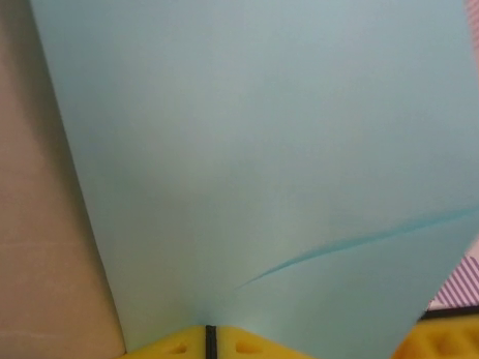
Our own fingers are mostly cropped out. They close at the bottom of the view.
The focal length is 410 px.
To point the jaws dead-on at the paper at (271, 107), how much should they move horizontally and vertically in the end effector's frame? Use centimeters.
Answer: Right 1.2 centimeters; up 5.2 centimeters
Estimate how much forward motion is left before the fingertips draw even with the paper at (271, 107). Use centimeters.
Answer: 1.2 centimeters
